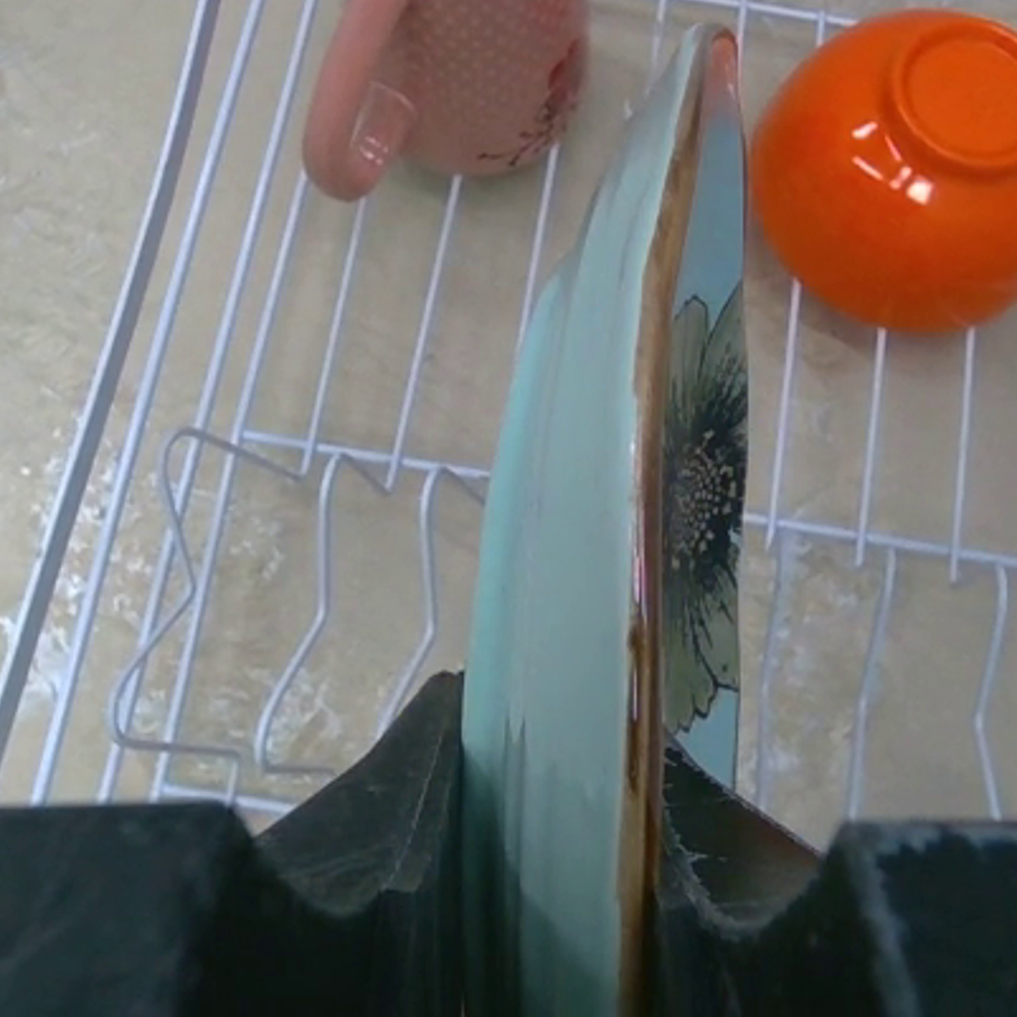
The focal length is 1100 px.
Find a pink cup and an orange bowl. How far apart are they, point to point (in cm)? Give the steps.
Pink cup: pixel (455, 64), depth ≈ 31.8 cm
Orange bowl: pixel (916, 148), depth ≈ 32.7 cm
Difference across the image ≈ 13.8 cm
Depth difference = 32.7 - 31.8 = 0.9 cm
Straight-line distance = sqrt(difference across the image^2 + depth difference^2) = sqrt(13.8^2 + 0.9^2) = 13.8 cm
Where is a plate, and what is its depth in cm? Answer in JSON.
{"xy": [604, 660], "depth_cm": 9.2}
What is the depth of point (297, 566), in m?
0.363
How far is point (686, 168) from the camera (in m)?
0.109
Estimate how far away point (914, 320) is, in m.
0.367
